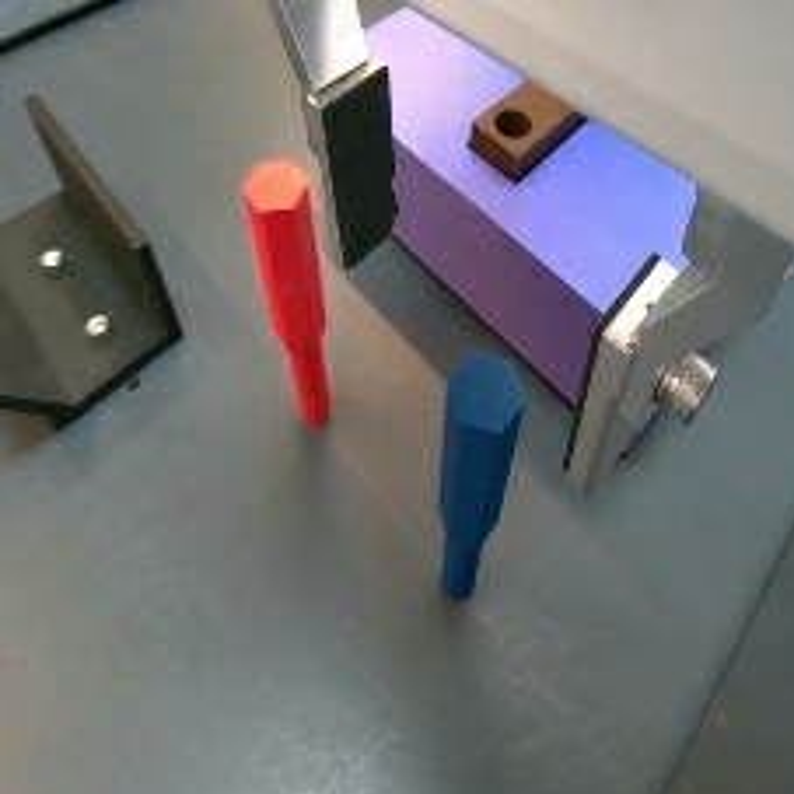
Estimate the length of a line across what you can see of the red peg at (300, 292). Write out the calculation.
Physical size: about 2.1 cm
Edge pixels: (266, 296), (321, 290)
Size in the image = sqrt((321 - 266)^2 + (296 - 290)^2) = 55 px
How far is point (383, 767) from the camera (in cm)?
20.5
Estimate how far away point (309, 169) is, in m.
0.350
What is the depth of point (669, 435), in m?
0.276
